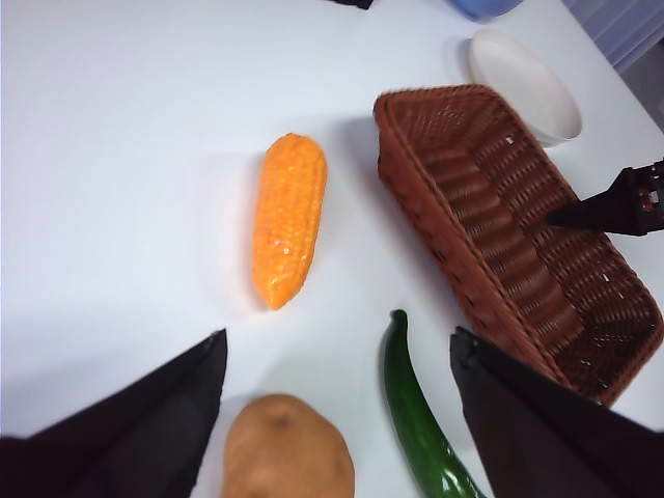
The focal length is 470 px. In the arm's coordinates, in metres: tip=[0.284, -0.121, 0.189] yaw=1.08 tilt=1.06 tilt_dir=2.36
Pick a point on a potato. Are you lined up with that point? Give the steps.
Potato: pixel (288, 451)
Spot straight below the gripper: (222, 445)
Error right in the image ≈ 0.025 m
Error up in the image ≈ -0.006 m
Image right, in the arm's axes = (cos(yaw), sin(yaw)) = (cos(1.08), sin(1.08)) = (0.471, 0.882)
Image up, in the arm's axes = (-sin(yaw), cos(yaw)) = (-0.882, 0.471)
Move = error right * image right + error up * image up = 0.025 * (0.471, 0.882) + (-0.006) * (-0.882, 0.471) = (0.017, 0.019) m
New position = tip + move = (0.284, -0.121) + (0.017, 0.019) = (0.301, -0.102) m
Length of the move = sqrt(0.017^2 + 0.019^2) = 0.025 m
Lined up (within 0.02 m)? 0.025 >= 0.02, so no
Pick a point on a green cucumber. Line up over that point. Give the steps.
Green cucumber: pixel (420, 425)
Spot straight below the gripper: (222, 445)
Error right in the image ≈ 0.127 m
Error up in the image ≈ 0.028 m
Image right, in the arm's axes = (cos(yaw), sin(yaw)) = (cos(1.08), sin(1.08)) = (0.471, 0.882)
Image up, in the arm's axes = (-sin(yaw), cos(yaw)) = (-0.882, 0.471)
Move = error right * image right + error up * image up = 0.127 * (0.471, 0.882) + 0.028 * (-0.882, 0.471) = (0.035, 0.125) m
New position = tip + move = (0.284, -0.121) + (0.035, 0.125) = (0.319, 0.004) m
Length of the move = sqrt(0.035^2 + 0.125^2) = 0.130 m
Already lined up (within 0.02 m)? 0.130 >= 0.02, so no
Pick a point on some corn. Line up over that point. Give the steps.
Corn: pixel (288, 218)
Spot straight below the gripper: (222, 445)
Error right in the image ≈ 0.022 m
Error up in the image ≈ 0.140 m
Image right, in the arm's axes = (cos(yaw), sin(yaw)) = (cos(1.08), sin(1.08)) = (0.471, 0.882)
Image up, in the arm's axes = (-sin(yaw), cos(yaw)) = (-0.882, 0.471)
Move = error right * image right + error up * image up = 0.022 * (0.471, 0.882) + 0.140 * (-0.882, 0.471) = (-0.113, 0.085) m
New position = tip + move = (0.284, -0.121) + (-0.113, 0.085) = (0.171, -0.036) m
Length of the move = sqrt((-0.113)^2 + 0.085^2) = 0.141 m
Already lined up (within 0.02 m)? 0.141 >= 0.02, so no
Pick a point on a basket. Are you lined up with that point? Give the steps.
Basket: pixel (488, 239)
Spot straight below the gripper: (222, 445)
Error right in the image ≈ 0.224 m
Error up in the image ≈ 0.207 m
Image right, in the arm's axes = (cos(yaw), sin(yaw)) = (cos(1.08), sin(1.08)) = (0.471, 0.882)
Image up, in the arm's axes = (-sin(yaw), cos(yaw)) = (-0.882, 0.471)
Move = error right * image right + error up * image up = 0.224 * (0.471, 0.882) + 0.207 * (-0.882, 0.471) = (-0.077, 0.295) m
New position = tip + move = (0.284, -0.121) + (-0.077, 0.295) = (0.207, 0.174) m
Length of the move = sqrt((-0.077)^2 + 0.295^2) = 0.305 m
Lined up (within 0.02 m)? 0.305 >= 0.02, so no
